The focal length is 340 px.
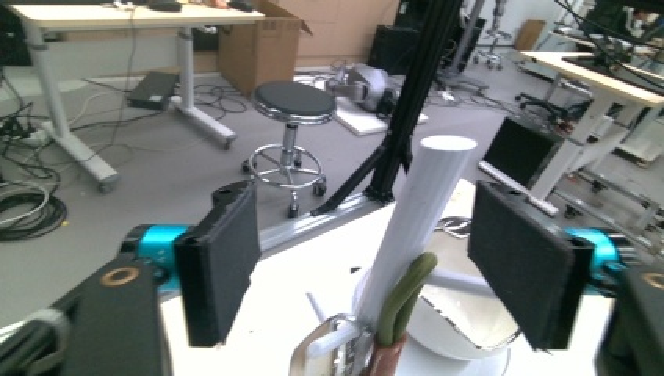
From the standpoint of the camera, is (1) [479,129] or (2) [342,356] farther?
(1) [479,129]

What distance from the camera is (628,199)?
2122 millimetres

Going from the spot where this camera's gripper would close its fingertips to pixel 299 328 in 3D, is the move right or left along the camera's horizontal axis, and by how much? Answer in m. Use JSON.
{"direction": "left", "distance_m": 0.041}

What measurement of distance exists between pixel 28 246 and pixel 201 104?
3.897 ft

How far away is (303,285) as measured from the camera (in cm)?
37.8

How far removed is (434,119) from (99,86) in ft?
7.216

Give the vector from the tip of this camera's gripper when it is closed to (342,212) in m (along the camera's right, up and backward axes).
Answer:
(0.036, -0.105, -1.321)

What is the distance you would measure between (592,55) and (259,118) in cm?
184.1

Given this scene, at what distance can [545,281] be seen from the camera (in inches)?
2.84

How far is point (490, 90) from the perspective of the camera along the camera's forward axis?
138.96 inches

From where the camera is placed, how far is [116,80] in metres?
2.023

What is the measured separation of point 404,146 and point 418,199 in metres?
1.315

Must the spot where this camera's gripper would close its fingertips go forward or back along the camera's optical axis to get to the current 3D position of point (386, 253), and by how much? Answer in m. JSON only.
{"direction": "forward", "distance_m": 0.050}

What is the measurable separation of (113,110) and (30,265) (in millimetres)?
1012

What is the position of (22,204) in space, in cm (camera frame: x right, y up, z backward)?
(-106.3, -6.5, -116.0)

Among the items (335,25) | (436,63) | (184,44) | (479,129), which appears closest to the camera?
(436,63)

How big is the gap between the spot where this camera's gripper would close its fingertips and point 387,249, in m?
0.056

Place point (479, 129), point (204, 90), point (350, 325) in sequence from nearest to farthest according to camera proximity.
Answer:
1. point (350, 325)
2. point (204, 90)
3. point (479, 129)

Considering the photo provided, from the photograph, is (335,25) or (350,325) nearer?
(350,325)

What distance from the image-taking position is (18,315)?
894 mm

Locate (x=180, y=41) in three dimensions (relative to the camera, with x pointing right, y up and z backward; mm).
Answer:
(-703, 675, -1578)

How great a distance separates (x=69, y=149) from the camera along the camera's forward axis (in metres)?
1.340

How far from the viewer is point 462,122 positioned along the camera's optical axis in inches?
103.16

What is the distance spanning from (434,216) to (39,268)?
1274mm

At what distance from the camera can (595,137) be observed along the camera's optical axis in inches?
70.12

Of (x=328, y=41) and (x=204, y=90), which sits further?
(x=328, y=41)

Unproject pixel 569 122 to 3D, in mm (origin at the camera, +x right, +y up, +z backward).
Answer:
(2148, 566, -3034)
